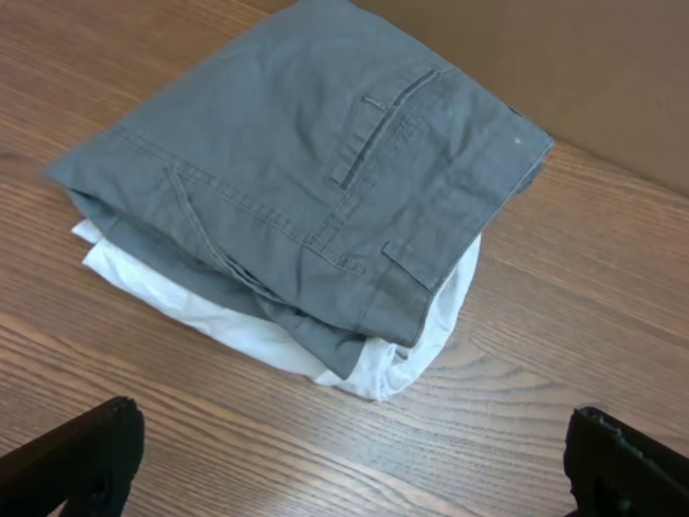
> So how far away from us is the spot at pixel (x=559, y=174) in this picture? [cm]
About 48.3 cm
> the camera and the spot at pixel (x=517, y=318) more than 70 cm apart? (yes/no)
No
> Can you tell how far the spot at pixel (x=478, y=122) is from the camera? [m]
About 0.341 m
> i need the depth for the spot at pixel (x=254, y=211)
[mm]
About 296 mm
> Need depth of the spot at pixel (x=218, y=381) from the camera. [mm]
About 366 mm
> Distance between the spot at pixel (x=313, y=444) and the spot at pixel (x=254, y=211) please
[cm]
About 18.8 cm
